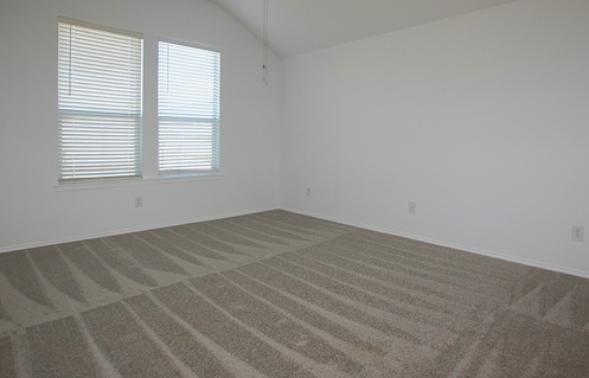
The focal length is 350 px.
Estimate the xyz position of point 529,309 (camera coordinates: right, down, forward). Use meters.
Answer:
(1.61, 0.82, 2.46)

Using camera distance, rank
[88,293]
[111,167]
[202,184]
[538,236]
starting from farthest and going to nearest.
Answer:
[202,184] → [111,167] → [538,236] → [88,293]

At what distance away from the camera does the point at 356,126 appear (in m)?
4.64

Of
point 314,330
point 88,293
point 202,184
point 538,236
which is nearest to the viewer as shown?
point 314,330

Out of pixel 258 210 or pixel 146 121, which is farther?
pixel 258 210

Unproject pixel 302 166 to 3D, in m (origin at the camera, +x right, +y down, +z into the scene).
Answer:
(0.13, -0.36, 5.40)

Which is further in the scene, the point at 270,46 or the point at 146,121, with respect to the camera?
the point at 270,46

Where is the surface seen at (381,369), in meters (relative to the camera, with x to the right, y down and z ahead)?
(0.43, 0.89, 1.79)

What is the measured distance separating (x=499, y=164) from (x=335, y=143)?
6.89ft

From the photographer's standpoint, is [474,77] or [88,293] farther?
[474,77]

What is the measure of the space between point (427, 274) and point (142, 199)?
3.30 metres

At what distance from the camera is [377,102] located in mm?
4366

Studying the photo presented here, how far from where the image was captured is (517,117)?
328cm

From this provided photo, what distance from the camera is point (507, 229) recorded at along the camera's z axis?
136 inches

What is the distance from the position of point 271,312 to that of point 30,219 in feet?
9.19

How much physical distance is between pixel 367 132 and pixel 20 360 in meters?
3.92

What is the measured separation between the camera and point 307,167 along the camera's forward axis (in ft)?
17.5

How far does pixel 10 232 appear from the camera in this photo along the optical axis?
11.2ft

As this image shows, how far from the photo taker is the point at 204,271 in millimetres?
3013

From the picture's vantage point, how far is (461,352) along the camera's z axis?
1.95m

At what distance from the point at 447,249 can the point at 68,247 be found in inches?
155

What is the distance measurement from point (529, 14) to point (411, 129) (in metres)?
1.52

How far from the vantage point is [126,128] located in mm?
4076
